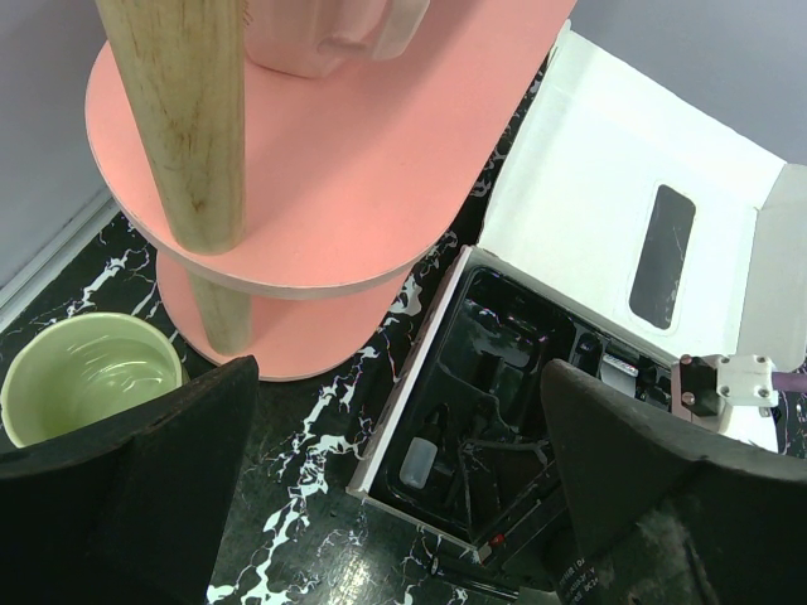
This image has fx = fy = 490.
Operator: How far should the end effector advance along its axis to be level with the pale green cup? Roughly is fine.
Robot: 9 cm
Operator: How far should the end effector advance along its axis to be level with the wooden post @ [178, 49]? Roughly is fine.
Robot: 3 cm
Operator: Tell me the sideways distance I'd have to cover to line up with the wooden post @ [178, 49]. Roughly is fine.
Robot: 5 cm to the left
Operator: If I wanted my jaws lined up with the pale green cup, how far would I slide sideways? Roughly is fine.
Robot: 20 cm to the left
